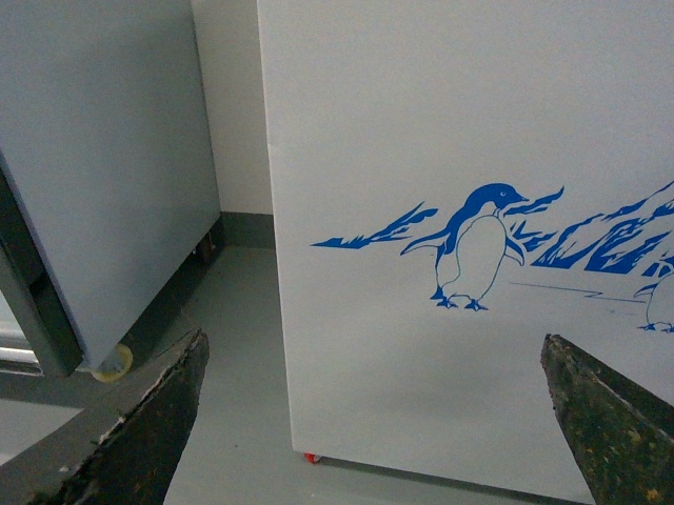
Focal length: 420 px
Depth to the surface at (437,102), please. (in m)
roughly 0.312 m

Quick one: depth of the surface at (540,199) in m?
roughly 0.337 m

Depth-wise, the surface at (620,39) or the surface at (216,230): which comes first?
the surface at (620,39)

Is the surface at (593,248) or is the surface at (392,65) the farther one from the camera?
the surface at (593,248)

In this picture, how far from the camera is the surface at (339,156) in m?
roughly 0.348 m

